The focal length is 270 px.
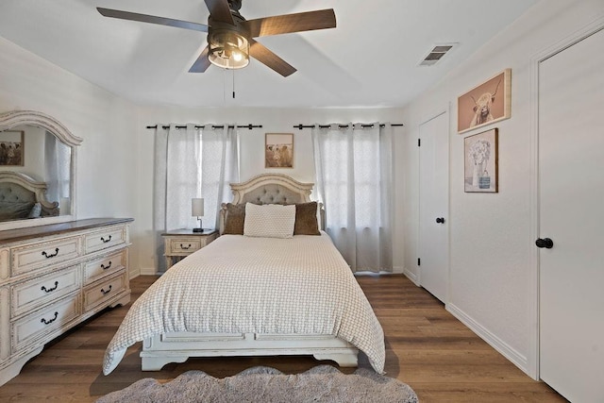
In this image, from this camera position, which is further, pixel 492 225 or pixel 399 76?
pixel 399 76

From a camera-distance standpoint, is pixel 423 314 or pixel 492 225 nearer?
pixel 492 225

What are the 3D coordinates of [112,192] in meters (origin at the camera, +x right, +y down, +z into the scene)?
(-2.50, -0.12, 3.60)

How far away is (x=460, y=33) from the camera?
85.9 inches

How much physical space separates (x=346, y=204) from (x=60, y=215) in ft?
11.0

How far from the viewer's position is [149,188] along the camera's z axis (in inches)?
161

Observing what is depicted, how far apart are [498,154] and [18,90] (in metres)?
4.14

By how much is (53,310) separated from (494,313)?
3.53 m

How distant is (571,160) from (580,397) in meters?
1.36

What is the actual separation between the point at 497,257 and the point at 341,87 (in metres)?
2.37

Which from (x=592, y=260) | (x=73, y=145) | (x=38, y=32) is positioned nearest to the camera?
(x=592, y=260)

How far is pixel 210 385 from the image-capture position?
5.66 ft

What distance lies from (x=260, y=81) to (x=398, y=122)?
2198 mm

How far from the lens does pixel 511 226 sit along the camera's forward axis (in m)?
2.06

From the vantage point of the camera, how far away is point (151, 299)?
1809 millimetres

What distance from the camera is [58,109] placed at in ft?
9.18

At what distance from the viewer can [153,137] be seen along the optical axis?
407cm

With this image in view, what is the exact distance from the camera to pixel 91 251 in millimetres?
2504

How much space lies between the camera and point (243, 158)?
4086 millimetres

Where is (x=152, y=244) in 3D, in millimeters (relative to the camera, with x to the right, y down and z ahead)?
(-2245, 652, 4090)

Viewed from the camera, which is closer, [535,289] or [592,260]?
[592,260]

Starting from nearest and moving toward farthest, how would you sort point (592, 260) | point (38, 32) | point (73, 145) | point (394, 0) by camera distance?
point (592, 260) → point (394, 0) → point (38, 32) → point (73, 145)

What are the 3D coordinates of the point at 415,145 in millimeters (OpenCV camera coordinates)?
(1560, -764, 3738)
